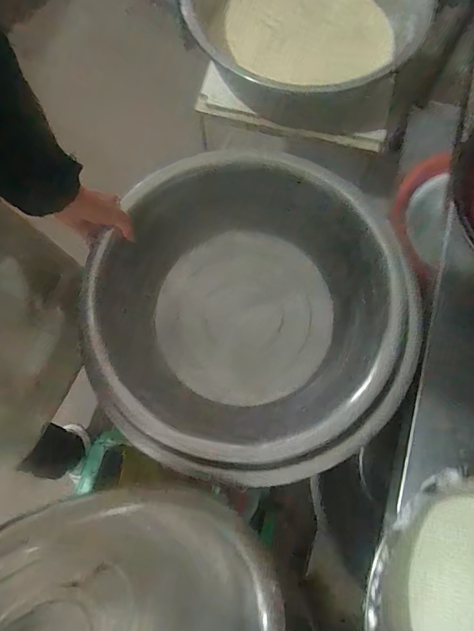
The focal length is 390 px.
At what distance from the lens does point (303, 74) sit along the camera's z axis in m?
0.944

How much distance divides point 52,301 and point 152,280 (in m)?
0.171

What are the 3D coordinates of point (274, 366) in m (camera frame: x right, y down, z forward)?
(0.073, 0.099, 0.743)

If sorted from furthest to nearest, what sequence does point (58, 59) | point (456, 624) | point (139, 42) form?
1. point (58, 59)
2. point (139, 42)
3. point (456, 624)

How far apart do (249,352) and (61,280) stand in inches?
14.05

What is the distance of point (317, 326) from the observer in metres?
0.729

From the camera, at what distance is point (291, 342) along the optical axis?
0.744 m

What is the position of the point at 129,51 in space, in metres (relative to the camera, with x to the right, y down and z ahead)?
(-0.438, -1.081, 1.578)

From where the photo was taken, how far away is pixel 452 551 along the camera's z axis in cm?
51.6

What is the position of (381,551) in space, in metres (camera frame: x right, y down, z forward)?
(0.161, 0.264, 0.430)

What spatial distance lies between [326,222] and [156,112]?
1.242 metres

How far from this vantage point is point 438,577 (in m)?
0.510

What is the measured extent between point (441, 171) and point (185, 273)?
0.733 m

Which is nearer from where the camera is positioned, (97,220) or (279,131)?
(97,220)

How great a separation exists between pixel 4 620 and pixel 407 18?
1.152m

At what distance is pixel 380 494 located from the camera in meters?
0.823

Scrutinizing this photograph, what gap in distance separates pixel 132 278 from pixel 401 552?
0.594m

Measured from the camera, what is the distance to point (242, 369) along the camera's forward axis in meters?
0.750

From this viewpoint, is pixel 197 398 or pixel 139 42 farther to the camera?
pixel 139 42

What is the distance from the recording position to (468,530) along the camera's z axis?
1.694ft

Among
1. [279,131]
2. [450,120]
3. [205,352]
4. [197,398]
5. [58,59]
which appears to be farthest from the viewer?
[58,59]

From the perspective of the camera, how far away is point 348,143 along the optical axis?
0.840 m

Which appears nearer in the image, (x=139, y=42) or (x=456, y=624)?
(x=456, y=624)
